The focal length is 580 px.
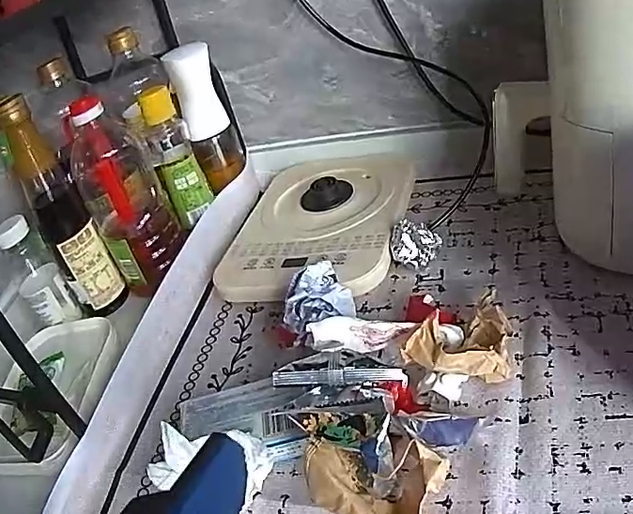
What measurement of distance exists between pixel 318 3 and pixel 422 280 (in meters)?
0.318

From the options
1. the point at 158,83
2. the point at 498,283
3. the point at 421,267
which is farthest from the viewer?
the point at 158,83

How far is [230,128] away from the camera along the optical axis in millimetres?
652

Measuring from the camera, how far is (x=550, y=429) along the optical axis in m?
0.342

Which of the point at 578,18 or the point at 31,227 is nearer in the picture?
the point at 578,18

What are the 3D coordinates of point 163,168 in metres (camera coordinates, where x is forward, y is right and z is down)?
(0.612, -0.169, -0.095)

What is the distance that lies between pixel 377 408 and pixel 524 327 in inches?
6.83

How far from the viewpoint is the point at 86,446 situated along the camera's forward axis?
42.1cm

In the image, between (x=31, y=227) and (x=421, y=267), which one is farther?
(x=31, y=227)

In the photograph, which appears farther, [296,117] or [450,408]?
[296,117]

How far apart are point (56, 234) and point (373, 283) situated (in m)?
0.330

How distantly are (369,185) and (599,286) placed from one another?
0.268 metres

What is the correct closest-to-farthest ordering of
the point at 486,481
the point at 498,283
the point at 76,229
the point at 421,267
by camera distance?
the point at 486,481 → the point at 498,283 → the point at 421,267 → the point at 76,229

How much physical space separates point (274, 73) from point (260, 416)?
1.329 feet

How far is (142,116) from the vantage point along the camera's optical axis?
588 millimetres

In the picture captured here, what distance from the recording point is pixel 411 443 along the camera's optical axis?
1.032 feet

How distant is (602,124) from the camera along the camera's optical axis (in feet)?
1.170

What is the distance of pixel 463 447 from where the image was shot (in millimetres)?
353

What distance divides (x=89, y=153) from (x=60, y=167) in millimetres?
46

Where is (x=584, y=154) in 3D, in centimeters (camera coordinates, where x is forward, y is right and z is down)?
(38.4, 19.2, -7.7)

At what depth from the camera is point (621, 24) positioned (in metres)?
0.306

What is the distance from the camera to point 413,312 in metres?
0.439

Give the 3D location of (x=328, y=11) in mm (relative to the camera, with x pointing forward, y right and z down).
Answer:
(583, 3, -262)
